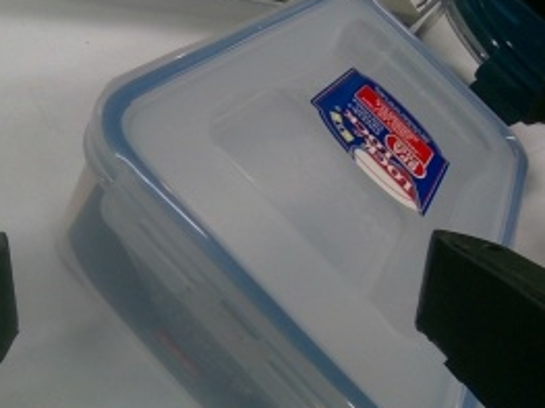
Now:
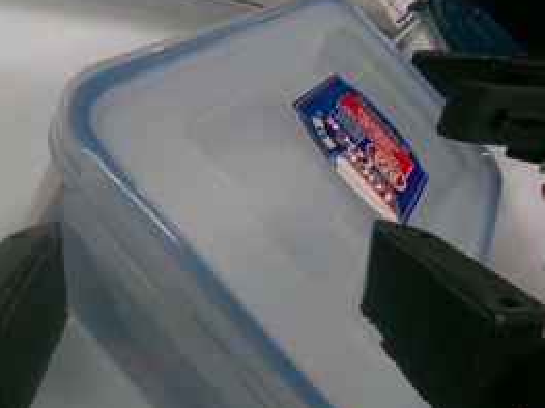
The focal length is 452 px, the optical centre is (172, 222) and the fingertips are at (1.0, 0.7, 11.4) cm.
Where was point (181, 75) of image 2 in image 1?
[203, 79]
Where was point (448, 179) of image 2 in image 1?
[470, 164]
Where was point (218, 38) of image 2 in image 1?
[238, 40]
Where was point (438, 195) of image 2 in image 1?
[459, 181]
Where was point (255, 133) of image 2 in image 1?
[276, 131]
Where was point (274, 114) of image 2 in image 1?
[293, 109]
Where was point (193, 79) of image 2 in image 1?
[215, 83]
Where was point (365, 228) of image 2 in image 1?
[386, 218]
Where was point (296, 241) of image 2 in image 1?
[318, 233]
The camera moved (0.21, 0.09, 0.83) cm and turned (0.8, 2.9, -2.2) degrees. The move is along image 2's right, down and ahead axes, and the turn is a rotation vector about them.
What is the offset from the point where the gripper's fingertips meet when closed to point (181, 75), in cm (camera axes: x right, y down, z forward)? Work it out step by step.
Same point in image 1: (203, 79)
Lens distortion: small
With the camera's turn undone = (203, 79) rotated by (-0.8, -2.9, 2.2) degrees = (185, 87)
Disparity in y = 87 - 75 = 12 px
Pixels from centre = 87 - 222 = -135 px
Depth = (focal length · move down - pixels from centre · move ahead) / disparity = (452 · 0.09 - (-135) · 0.83) / 12 = (40.68 - (-112.05)) / 12 = 152.73 / 12 = 12.7 cm
Right of the camera = (x - centre x) · depth / focal length = (181 - 172) · 12.7 / 452 = 0.3 cm
Down from the camera = (y - centre y) · depth / focal length = (75 - 222) · 12.7 / 452 = -4.1 cm
Offset = (right, down, depth) - fingertips = (0.3, -4.1, 12.7) - (1.0, 0.7, 11.4) = (-0.7, -4.8, 1.3) cm
Would closing now pinch that exact spot? no
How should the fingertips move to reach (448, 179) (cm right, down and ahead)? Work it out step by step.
Same point in image 1: (470, 164)
Lens distortion: small
With the camera's turn undone = (470, 164) rotated by (-0.8, -2.9, 2.2) degrees = (440, 183)
Disparity in x = 440 - 448 = -8 px, too small to triangulate
Depth ≈ 18.0 cm
Right of the camera = (x - centre x) · depth / focal length = (448 - 172) · 18.0 / 452 = 11.0 cm
Down from the camera = (y - centre y) · depth / focal length = (179 - 222) · 18.0 / 452 = -1.7 cm
Offset = (right, down, depth) - fingertips = (11.0, -1.7, 18.0) - (1.0, 0.7, 11.4) = (10.0, -2.4, 6.6) cm
Would closing now pinch that exact spot? no
